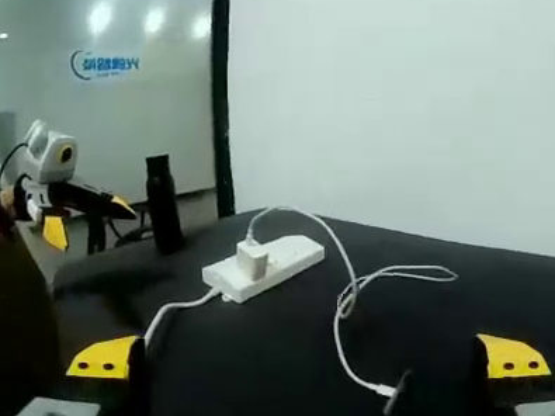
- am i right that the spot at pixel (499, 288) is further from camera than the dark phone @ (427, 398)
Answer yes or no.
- yes
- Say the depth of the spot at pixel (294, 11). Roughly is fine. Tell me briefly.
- Relative to the camera, the spot at pixel (294, 11) sits at a depth of 75 centimetres.
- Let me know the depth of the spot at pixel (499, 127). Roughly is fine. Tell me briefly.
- From where the picture was taken, the spot at pixel (499, 127) is about 45 centimetres away.
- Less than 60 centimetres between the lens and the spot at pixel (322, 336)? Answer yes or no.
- yes
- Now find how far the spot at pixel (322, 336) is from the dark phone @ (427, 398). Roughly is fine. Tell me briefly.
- Between the dark phone @ (427, 398) and the spot at pixel (322, 336), the distance is 15 centimetres.
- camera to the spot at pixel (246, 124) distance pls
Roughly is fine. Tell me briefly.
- The spot at pixel (246, 124) has a depth from the camera of 101 centimetres.
